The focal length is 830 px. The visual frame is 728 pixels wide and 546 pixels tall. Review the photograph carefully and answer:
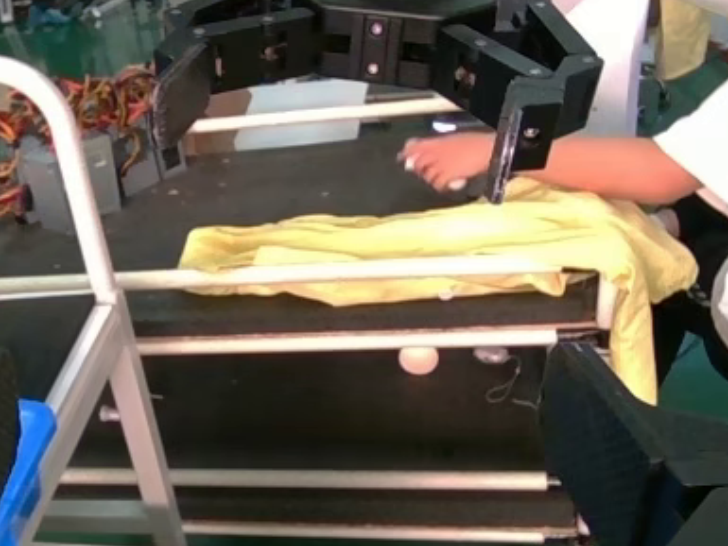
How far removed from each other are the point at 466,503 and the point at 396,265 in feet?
1.55

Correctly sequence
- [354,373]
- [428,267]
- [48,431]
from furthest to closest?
1. [354,373]
2. [428,267]
3. [48,431]

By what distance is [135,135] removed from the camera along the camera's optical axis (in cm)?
155.3

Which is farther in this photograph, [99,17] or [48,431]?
[99,17]

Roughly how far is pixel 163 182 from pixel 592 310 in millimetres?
878

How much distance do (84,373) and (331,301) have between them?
1.716 feet

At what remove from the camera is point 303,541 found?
4.607 ft

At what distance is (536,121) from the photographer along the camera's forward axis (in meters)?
0.27

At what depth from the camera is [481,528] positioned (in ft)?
4.34

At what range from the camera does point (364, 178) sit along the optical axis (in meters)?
1.53

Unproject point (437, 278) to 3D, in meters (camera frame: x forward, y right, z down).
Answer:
(1.129, 0.093, 0.009)

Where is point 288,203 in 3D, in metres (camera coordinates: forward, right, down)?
(1.449, -0.136, -0.121)

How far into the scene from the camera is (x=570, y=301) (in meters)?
1.14

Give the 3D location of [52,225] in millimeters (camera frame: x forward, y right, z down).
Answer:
(1452, -573, -89)

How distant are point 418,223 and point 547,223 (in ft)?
0.56

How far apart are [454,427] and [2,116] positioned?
3.299ft

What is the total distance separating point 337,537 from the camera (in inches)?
55.45

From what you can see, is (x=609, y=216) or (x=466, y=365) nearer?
(x=609, y=216)

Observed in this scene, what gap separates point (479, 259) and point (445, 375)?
570mm

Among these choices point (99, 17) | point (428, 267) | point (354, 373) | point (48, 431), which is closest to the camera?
point (48, 431)

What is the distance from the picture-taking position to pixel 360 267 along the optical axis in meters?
1.12

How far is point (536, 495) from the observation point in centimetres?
136.0

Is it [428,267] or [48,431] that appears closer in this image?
[48,431]
